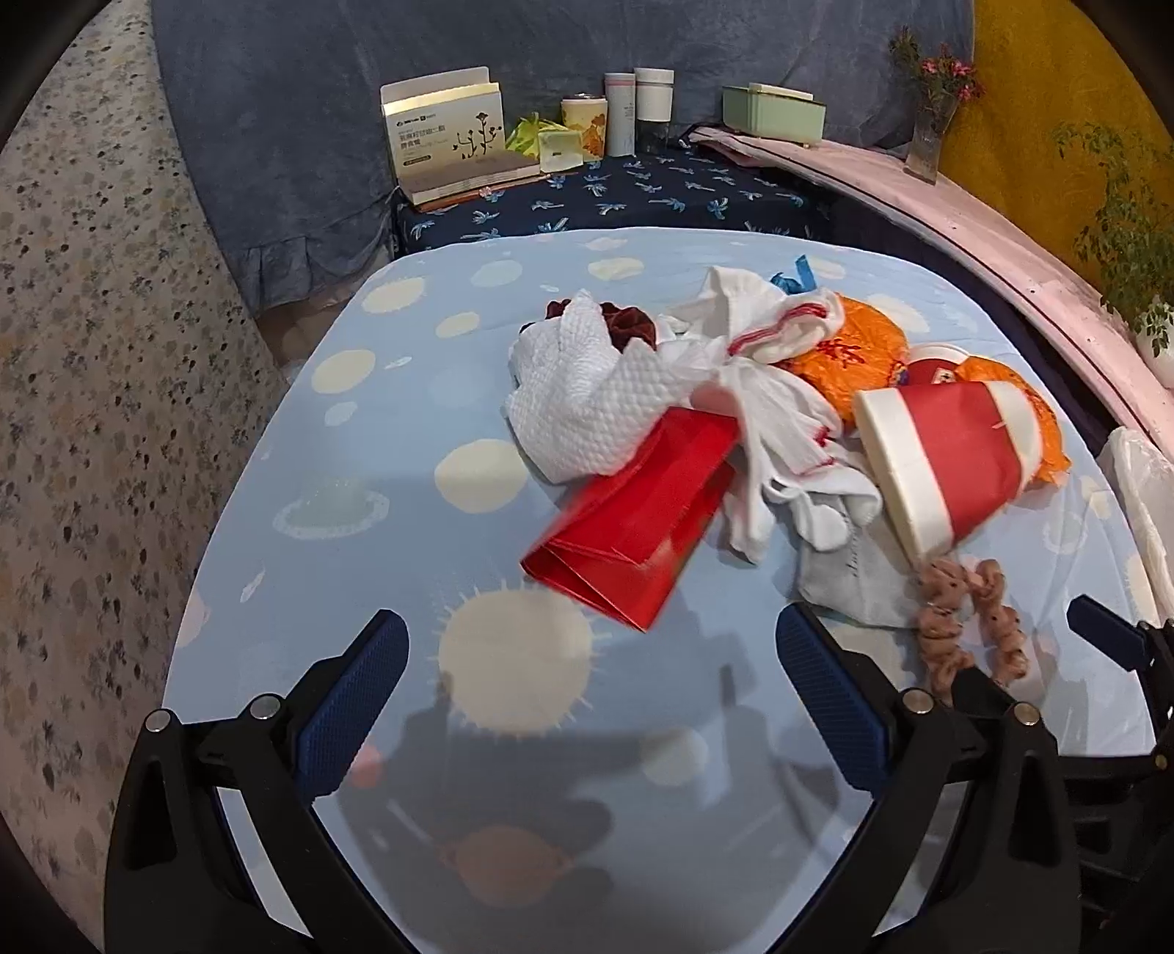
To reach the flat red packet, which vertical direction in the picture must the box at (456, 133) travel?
down
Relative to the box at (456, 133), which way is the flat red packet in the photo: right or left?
right
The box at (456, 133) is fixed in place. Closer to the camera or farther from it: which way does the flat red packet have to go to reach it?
farther
